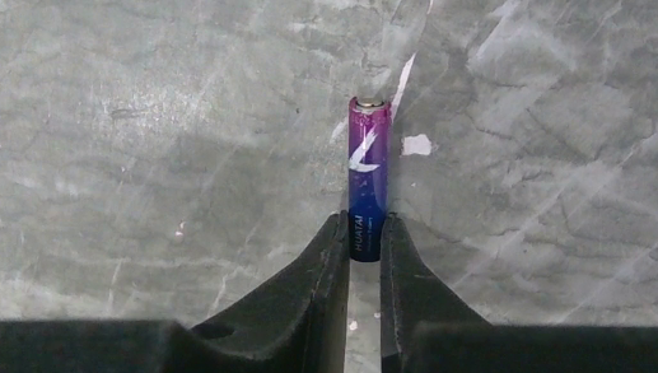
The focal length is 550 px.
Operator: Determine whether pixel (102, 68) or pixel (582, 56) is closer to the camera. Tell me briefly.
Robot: Looking at pixel (102, 68) and pixel (582, 56), what sits nearer the lens is pixel (582, 56).
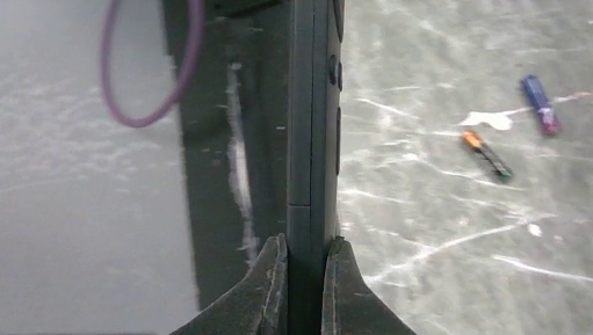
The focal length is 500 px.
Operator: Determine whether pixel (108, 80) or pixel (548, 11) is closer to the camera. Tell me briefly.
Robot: Looking at pixel (108, 80) and pixel (548, 11), what sits nearer the lens is pixel (548, 11).
